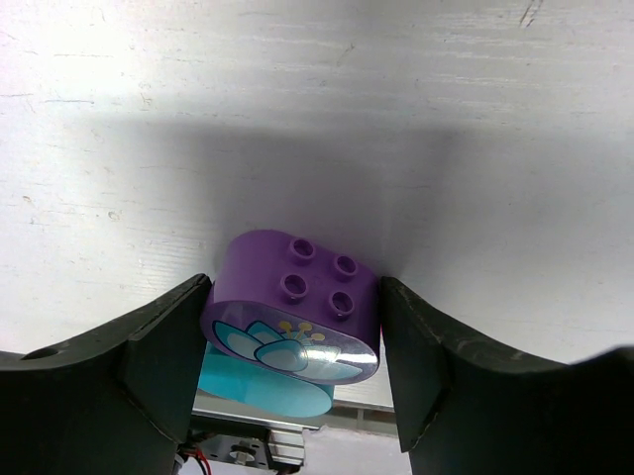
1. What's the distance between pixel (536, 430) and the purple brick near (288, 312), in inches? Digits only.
2.9
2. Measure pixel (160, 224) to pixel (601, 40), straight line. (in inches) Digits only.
5.5
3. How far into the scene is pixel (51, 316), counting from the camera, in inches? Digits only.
8.4
